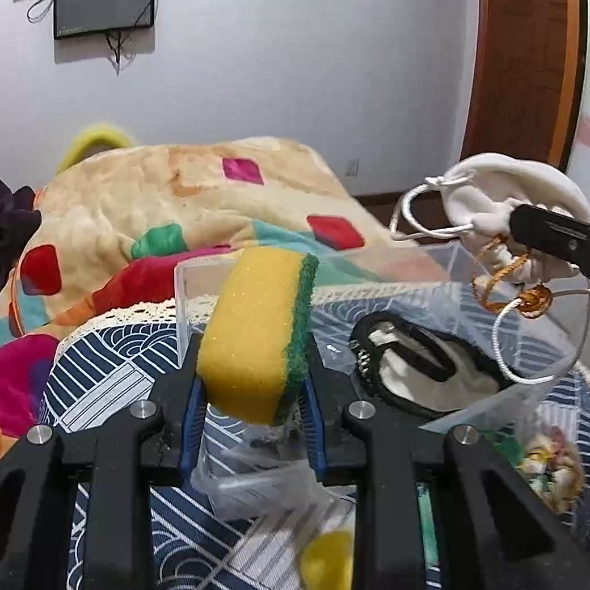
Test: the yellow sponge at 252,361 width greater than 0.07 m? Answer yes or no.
no

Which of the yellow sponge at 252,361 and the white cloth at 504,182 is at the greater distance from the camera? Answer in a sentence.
Of the yellow sponge at 252,361 and the white cloth at 504,182, the more distant from the viewpoint is the white cloth.

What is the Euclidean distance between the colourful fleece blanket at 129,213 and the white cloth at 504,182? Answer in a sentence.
The 3D distance between the colourful fleece blanket at 129,213 and the white cloth at 504,182 comes to 0.59 m.

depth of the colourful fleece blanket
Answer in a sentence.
In camera coordinates, the colourful fleece blanket has a depth of 0.60 m.

